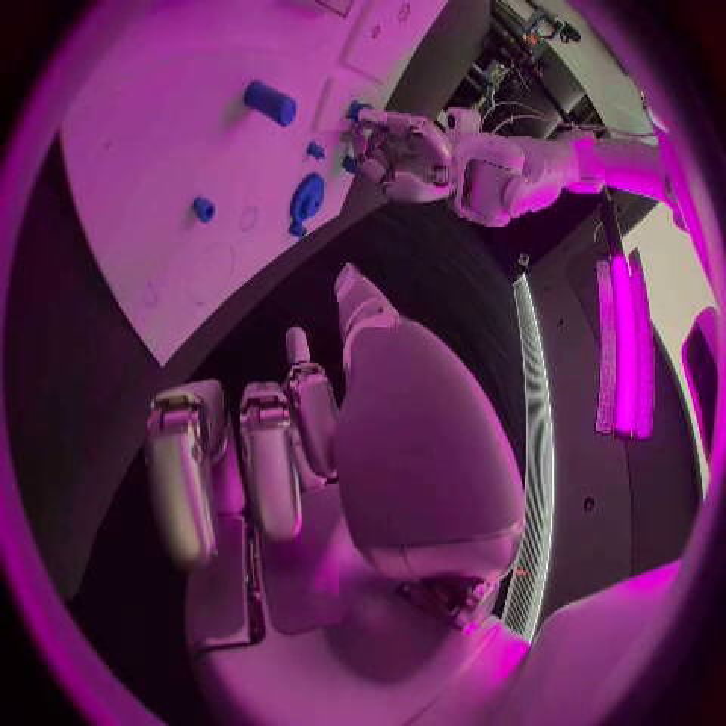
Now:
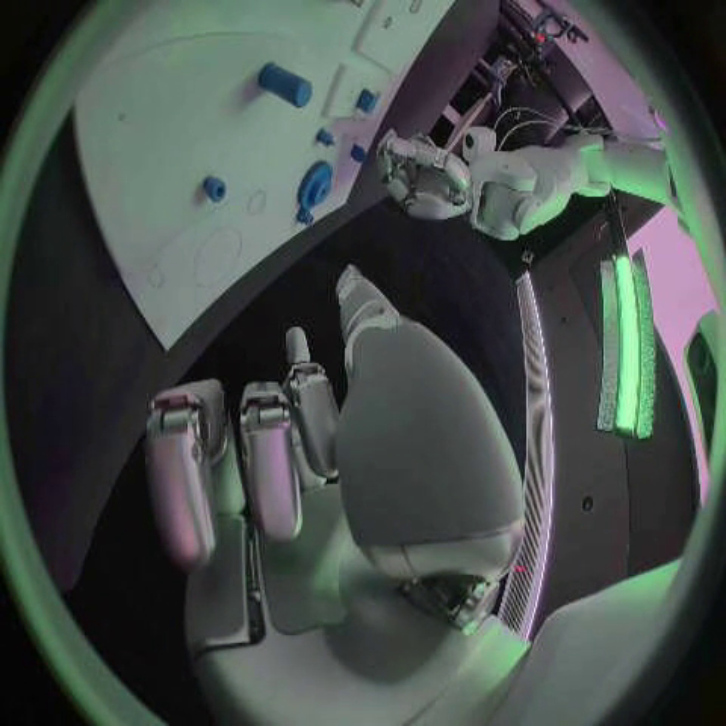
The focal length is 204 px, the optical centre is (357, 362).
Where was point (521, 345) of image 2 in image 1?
[519, 348]
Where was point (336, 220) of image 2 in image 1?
[330, 231]
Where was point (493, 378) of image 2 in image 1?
[492, 383]
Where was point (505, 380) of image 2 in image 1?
[504, 384]
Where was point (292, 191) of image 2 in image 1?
[284, 205]
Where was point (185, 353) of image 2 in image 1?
[181, 367]
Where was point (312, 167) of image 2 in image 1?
[303, 180]
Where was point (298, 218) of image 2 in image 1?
[291, 231]
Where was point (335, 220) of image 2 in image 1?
[328, 231]
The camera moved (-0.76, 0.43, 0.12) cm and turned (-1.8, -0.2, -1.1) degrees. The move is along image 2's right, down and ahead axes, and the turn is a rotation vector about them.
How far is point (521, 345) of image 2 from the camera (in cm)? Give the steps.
Same point in image 1: (519, 348)
Lens distortion: too large to triangulate
Depth ≈ 149.0 cm
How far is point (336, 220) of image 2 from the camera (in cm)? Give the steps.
Same point in image 1: (330, 231)
Lens distortion: too large to triangulate
Depth ≈ 43.2 cm
